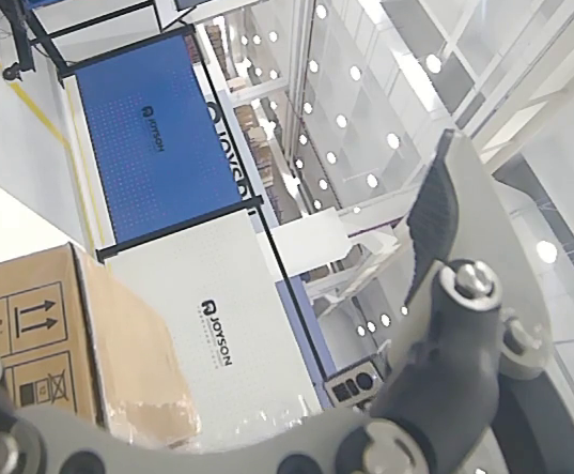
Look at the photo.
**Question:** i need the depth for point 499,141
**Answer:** 6.00 meters

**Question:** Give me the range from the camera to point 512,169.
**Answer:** 6.33 meters

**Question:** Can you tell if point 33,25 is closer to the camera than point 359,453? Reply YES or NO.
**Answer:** NO

